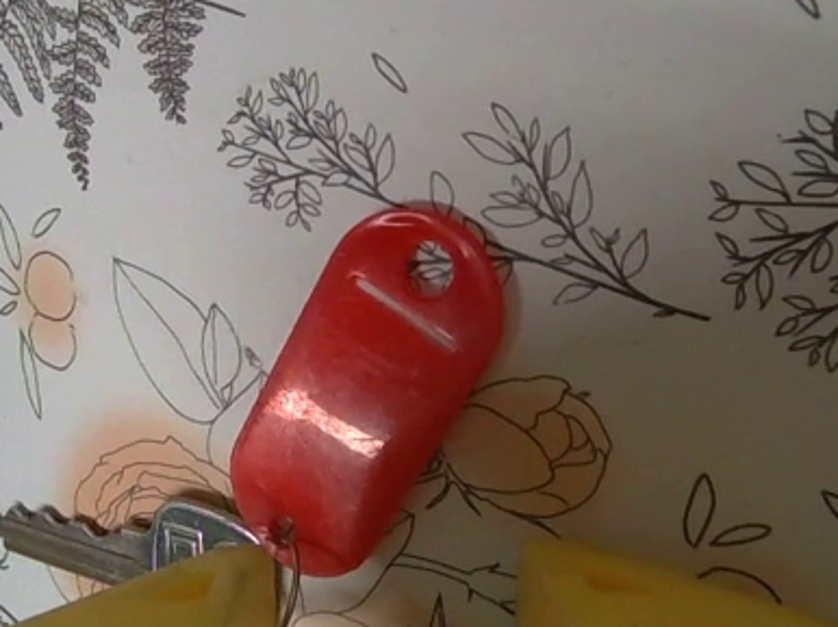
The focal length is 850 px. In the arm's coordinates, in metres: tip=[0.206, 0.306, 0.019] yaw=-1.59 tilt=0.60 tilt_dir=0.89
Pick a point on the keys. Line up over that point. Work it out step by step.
Keys: at (370, 385)
Going straight down, the gripper lands at: (426, 555)
Gap right in the image ≈ -0.004 m
Gap up in the image ≈ 0.021 m
Image right, in the arm's axes = (cos(yaw), sin(yaw)) = (cos(-1.59), sin(-1.59)) = (-0.019, -1.000)
Image up, in the arm's axes = (-sin(yaw), cos(yaw)) = (1.000, -0.019)
Move = gap right × image right + gap up × image up = -0.004 × (-0.019, -1.000) + 0.021 × (1.000, -0.019) = (0.021, 0.004) m
Target = tip + move = (0.206, 0.306) + (0.021, 0.004) = (0.227, 0.310) m
Length of the move = √(0.021² + 0.004²) = 0.021 m
Lined up before moving (within 0.02 m)? 0.021 ≥ 0.02, so no
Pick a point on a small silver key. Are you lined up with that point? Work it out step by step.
Small silver key: at (90, 543)
Going straight down, the gripper lands at: (426, 555)
Gap right in the image ≈ -0.055 m
Gap up in the image ≈ -0.008 m
Image right, in the arm's axes = (cos(yaw), sin(yaw)) = (cos(-1.59), sin(-1.59)) = (-0.019, -1.000)
Image up, in the arm's axes = (-sin(yaw), cos(yaw)) = (1.000, -0.019)
Move = gap right × image right + gap up × image up = -0.055 × (-0.019, -1.000) + (-0.008) × (1.000, -0.019) = (-0.007, 0.055) m
Target = tip + move = (0.206, 0.306) + (-0.007, 0.055) = (0.199, 0.361) m
Length of the move = √((-0.007)² + 0.055²) = 0.055 m
Lined up (within 0.02 m)? 0.055 ≥ 0.02, so no
